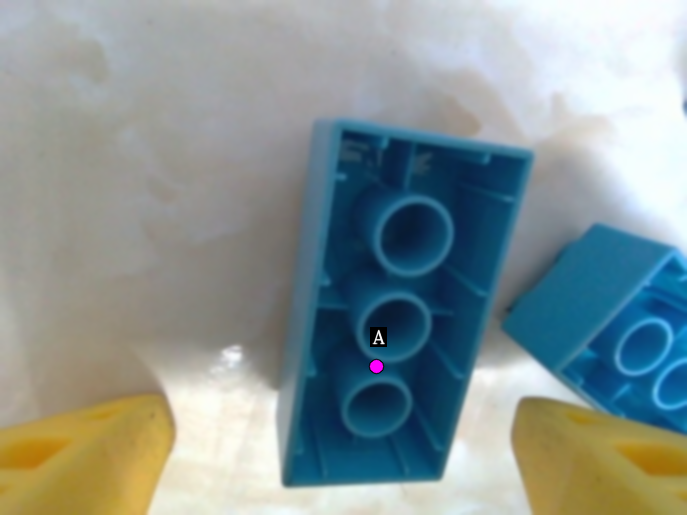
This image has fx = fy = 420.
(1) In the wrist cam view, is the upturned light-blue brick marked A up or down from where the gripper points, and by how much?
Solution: 1.9 cm up
